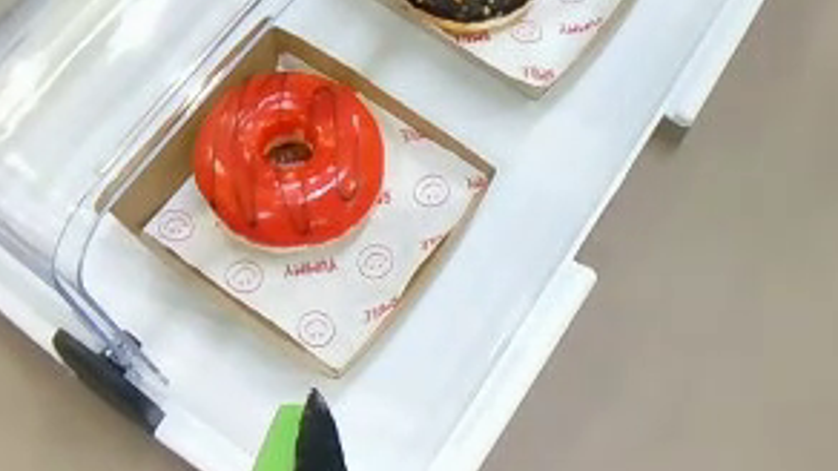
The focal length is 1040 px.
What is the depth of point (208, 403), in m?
0.448
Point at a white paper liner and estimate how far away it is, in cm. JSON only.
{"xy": [325, 297], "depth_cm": 48.4}
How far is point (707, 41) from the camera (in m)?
0.567
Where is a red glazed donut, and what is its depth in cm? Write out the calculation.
Location: (288, 150)
Edge pixels: (193, 160), (383, 160)
Apparent size = 383 − 193 = 190 px
True size ≈ 9.1 cm
Depth = focal length × true size / apparent size = 1040 × 9.1 / 190 = 49.8 cm
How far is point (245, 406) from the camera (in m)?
0.451
